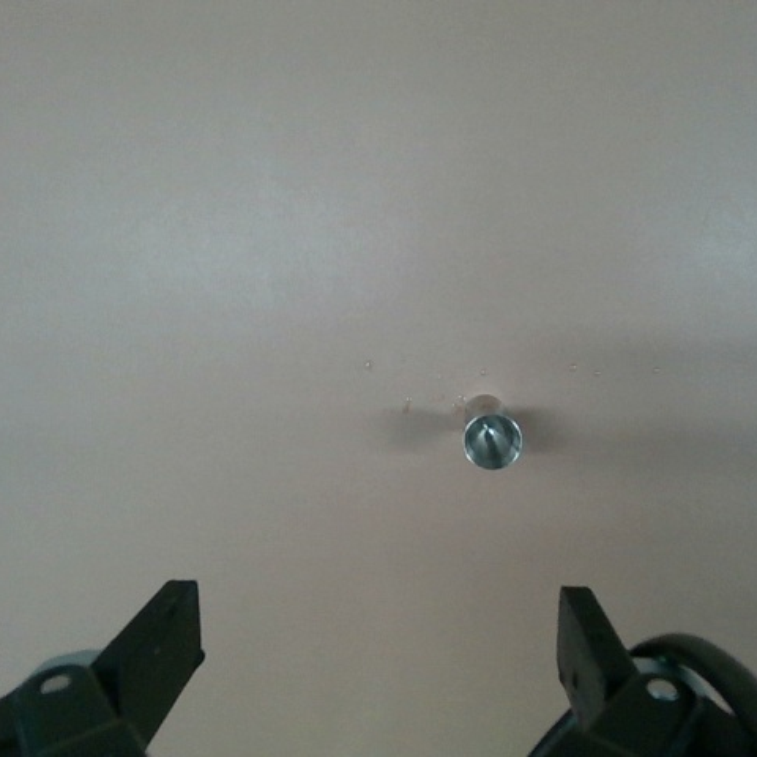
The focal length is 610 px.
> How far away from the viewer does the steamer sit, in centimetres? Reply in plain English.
I can't find the steamer in this picture.
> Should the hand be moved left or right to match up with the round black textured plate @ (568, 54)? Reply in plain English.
I can't see the round black textured plate here.
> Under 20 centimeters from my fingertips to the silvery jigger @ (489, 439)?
no
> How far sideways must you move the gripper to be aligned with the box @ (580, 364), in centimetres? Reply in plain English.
I can't find the box in this picture.
